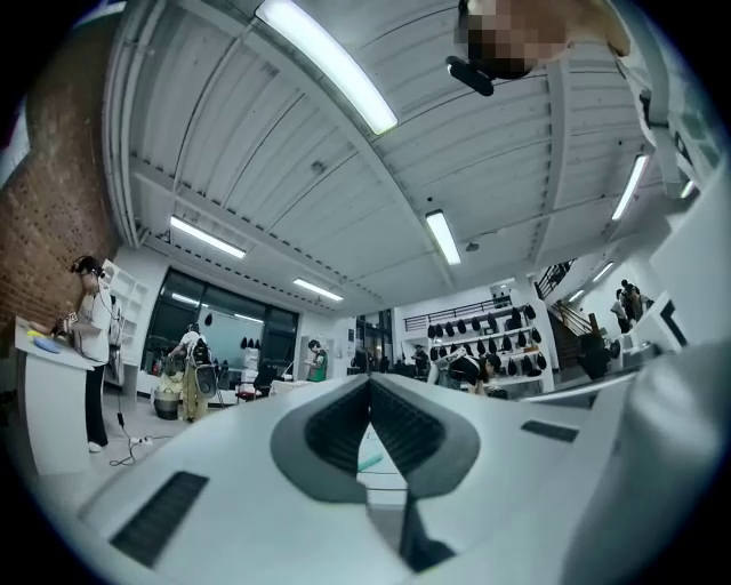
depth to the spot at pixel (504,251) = 275 cm
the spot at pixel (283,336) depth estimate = 440 cm
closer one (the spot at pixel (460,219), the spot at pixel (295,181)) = The spot at pixel (295,181)
